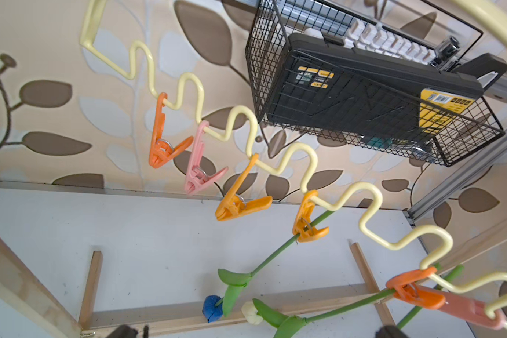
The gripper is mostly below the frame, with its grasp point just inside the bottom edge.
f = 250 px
Query: You're trying to reach the blue tulip. Move left or right?
Result: left
Query: How far forward, along the gripper's axis, is the blue tulip from the tips of the jaws in cm?
Result: 21.7 cm
